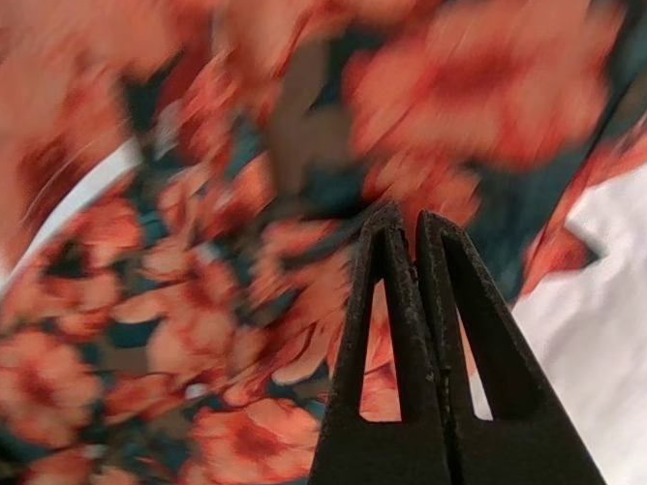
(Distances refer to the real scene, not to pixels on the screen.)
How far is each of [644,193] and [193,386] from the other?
428 mm

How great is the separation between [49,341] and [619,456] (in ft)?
1.59

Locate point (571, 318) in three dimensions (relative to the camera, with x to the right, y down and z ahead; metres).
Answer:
(0.210, 0.065, 0.507)

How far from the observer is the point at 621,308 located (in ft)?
1.65

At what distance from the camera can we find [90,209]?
58.1cm

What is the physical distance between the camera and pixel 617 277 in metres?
0.51

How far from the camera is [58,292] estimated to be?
565 mm

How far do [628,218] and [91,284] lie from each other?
18.90 inches

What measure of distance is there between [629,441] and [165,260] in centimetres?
42.7

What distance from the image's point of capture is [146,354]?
21.36 inches

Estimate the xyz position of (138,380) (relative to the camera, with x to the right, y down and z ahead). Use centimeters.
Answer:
(-15.7, 11.9, 54.0)

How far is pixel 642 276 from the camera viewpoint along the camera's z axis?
0.51 m

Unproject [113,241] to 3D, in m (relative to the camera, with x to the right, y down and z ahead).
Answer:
(-0.194, -0.001, 0.589)

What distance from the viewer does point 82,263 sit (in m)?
0.58

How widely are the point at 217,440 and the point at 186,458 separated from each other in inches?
1.42

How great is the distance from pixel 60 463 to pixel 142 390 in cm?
9.1

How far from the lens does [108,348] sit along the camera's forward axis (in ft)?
1.79

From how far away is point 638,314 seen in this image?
501mm
